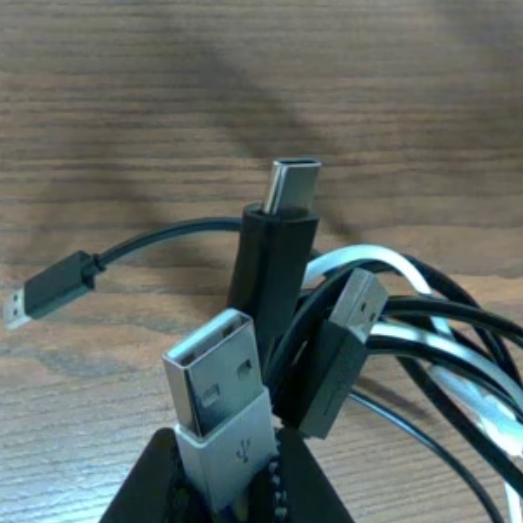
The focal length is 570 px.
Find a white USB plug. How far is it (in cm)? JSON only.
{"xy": [212, 365], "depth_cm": 7.4}
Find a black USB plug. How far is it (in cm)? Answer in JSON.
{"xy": [324, 372], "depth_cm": 10.4}
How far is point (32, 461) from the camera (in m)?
0.224
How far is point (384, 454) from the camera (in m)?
0.258
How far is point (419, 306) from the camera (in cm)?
12.6
